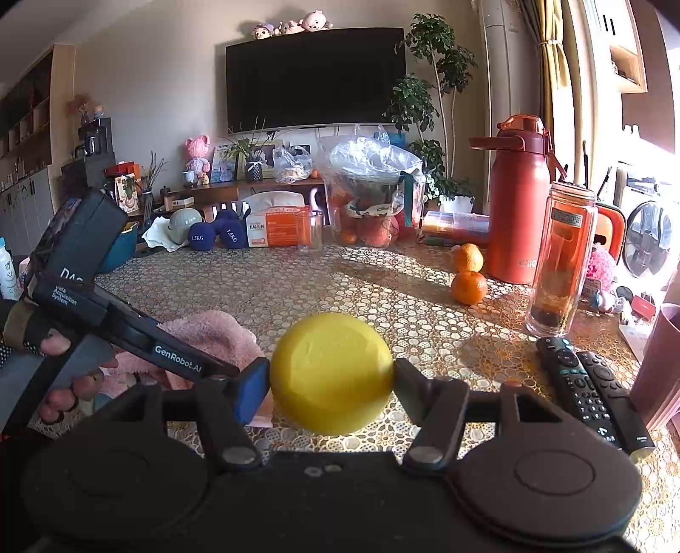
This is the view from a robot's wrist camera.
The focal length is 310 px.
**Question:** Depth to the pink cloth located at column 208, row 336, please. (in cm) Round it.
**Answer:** 26 centimetres or so.

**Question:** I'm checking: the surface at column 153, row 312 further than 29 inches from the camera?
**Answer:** No

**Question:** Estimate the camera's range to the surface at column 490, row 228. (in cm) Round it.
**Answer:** Approximately 47 centimetres.

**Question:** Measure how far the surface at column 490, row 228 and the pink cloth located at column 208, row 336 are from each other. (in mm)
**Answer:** Best guess: 451 millimetres.

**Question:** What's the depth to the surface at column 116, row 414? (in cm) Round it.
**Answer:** I'd say 6 centimetres.

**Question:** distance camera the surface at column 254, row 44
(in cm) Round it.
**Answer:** Around 164 centimetres.

